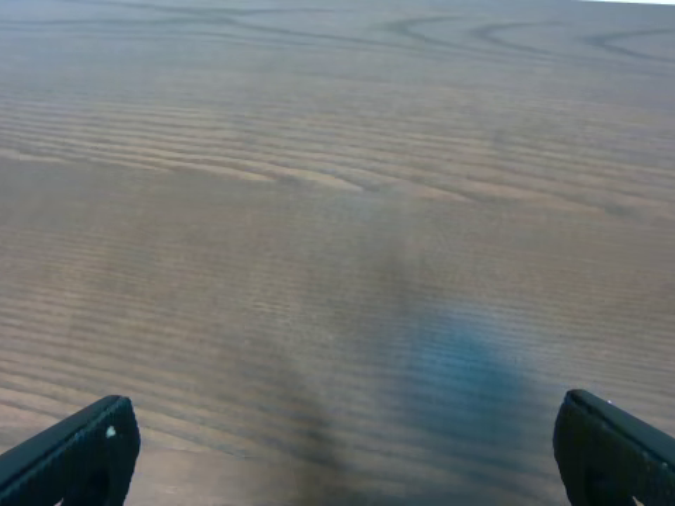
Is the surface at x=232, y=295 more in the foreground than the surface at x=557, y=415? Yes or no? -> no
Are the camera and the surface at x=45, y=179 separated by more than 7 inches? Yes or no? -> yes
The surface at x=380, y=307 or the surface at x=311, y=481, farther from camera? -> The surface at x=380, y=307.
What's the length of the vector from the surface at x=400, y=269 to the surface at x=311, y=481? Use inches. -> Somewhere around 4.9 inches.
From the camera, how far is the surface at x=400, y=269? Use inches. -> The depth is 10.6 inches.
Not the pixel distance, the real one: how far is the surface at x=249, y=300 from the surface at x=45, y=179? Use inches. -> The distance is about 7.6 inches.
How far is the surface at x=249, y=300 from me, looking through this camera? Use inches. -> Looks like 10.1 inches.
